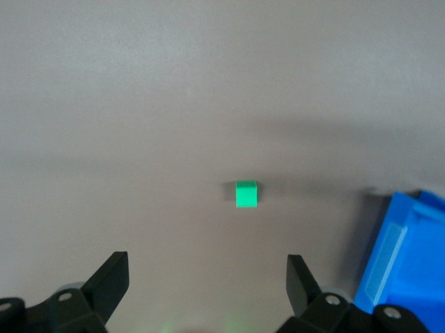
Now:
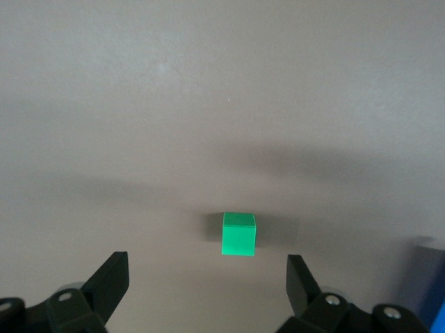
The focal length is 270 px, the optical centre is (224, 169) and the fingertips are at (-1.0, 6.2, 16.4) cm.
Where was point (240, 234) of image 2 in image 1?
[247, 192]
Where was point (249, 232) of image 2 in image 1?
[252, 191]
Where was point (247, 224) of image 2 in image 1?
[251, 186]
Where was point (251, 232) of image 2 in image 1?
[254, 191]
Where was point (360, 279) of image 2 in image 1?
[329, 219]
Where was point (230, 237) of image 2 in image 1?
[240, 194]
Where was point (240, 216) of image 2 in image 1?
[246, 181]
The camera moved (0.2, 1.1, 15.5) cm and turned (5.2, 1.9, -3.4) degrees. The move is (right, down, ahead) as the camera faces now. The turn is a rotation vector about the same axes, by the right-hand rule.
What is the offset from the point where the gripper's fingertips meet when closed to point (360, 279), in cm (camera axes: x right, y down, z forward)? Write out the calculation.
In image 1: (329, 219)
Lens distortion: small
Without the rotation = (329, 219) rotated by (-5.2, -1.9, 3.4) degrees = (317, 250)
Parallax in x = 317 − 360 = -43 px
Pixels from centre = 317 − 224 = 93 px
Depth = (focal length × move right − pixels from centre × move ahead) ÷ parallax = (270 × 0.2 − 93 × 15.5) ÷ (-43) = (54 − 1441.5) ÷ (-43) = -1387.5 ÷ (-43) = 32.3 cm
Right of the camera ≈ 16.4 cm
Down from the camera ≈ 13.3 cm
From the fingertips = (right, down, depth) − fingertips = (16.4, 13.3, 32.3) − (-1.0, 6.2, 16.4) = (17.4, 7.1, 15.9) cm
Between the fingers? no
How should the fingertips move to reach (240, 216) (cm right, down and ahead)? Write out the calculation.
In image 1: (246, 181)
Lens distortion: small
Without the rotation = (246, 181) rotated by (-5.2, -1.9, 3.4) degrees = (236, 207)
Parallax in y = 207 − 216 = -9 px, too small to triangulate
Depth by eye ≈ 29.6 cm
Right of the camera = (x − centre x) × depth ÷ focal length = (240 − 224) × 29.6 ÷ 270 = 1.8 cm
Down from the camera = (y − centre y) × depth ÷ focal length = (216 − 169) × 29.6 ÷ 270 = 5.2 cm
From the fingertips = (right, down, depth) − fingertips = (1.8, 5.2, 29.6) − (-1.0, 6.2, 16.4) = (2.8, -1.0, 13.2) cm
Between the fingers? no
